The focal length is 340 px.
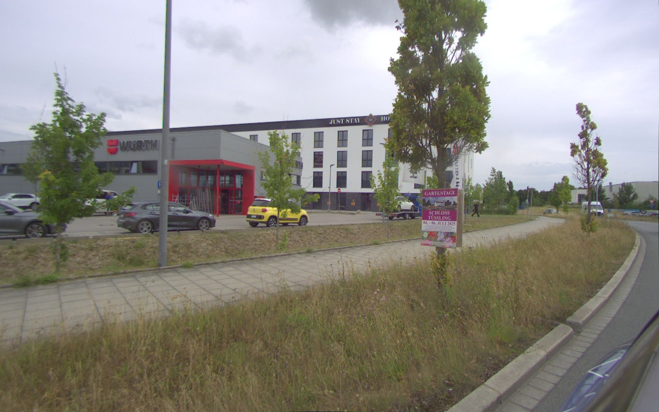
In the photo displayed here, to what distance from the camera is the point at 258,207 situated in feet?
62.3

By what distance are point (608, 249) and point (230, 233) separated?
14.3 meters

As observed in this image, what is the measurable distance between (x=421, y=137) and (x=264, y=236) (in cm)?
1248

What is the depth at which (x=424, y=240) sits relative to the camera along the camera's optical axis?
5357mm

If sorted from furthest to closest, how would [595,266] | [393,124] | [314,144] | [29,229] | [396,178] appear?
[314,144] > [396,178] > [29,229] > [595,266] > [393,124]

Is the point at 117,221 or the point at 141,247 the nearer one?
the point at 141,247

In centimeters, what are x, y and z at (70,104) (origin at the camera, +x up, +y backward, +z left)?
(253, -919, 686)

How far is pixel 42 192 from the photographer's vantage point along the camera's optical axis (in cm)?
833

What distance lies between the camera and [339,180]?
180 feet

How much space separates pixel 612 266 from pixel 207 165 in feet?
88.4

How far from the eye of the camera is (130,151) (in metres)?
30.1

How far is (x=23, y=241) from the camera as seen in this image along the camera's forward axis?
39.4 ft

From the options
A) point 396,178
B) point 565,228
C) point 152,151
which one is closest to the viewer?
point 565,228

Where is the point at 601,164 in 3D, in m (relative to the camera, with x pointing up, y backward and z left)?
(1.41, -13.46, -10.93)

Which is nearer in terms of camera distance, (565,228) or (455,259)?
(455,259)

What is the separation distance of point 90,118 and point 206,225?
8595 millimetres

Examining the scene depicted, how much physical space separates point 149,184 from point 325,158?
30701 mm

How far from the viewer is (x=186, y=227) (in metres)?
16.1

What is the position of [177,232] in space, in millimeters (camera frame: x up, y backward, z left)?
(-1320, -15406, 6686)

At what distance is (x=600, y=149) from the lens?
45.7ft

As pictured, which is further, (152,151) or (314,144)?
(314,144)

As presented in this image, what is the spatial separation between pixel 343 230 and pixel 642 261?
14.3 meters

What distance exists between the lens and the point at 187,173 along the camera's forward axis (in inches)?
1178
